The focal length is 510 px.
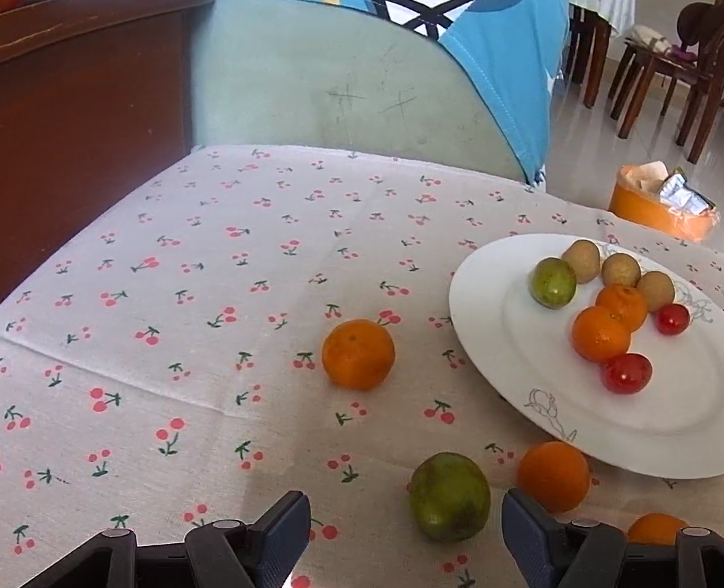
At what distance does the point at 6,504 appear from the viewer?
0.16 meters

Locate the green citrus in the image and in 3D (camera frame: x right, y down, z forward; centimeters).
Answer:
[449,497], at (3.0, 6.9, 16.2)

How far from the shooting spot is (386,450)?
203mm

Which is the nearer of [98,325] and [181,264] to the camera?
[98,325]

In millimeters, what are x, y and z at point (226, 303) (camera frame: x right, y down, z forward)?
(-74, 4, 271)

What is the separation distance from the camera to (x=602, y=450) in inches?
7.48

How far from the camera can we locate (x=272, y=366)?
0.770 feet

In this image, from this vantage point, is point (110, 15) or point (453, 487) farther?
point (110, 15)

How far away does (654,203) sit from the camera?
0.70m

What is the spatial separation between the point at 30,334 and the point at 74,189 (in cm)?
12.8

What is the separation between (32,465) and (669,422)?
303 mm

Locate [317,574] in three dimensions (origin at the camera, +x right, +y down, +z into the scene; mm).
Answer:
(-17, 96, 157)

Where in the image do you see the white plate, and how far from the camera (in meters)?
(714, 439), 0.200 meters

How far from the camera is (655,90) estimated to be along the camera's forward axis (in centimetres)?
278.2

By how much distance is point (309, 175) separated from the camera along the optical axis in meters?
0.41

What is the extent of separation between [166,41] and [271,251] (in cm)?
23.0

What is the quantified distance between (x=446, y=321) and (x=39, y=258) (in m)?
0.27

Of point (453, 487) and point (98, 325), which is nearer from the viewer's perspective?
point (453, 487)

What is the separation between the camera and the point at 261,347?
24.5cm
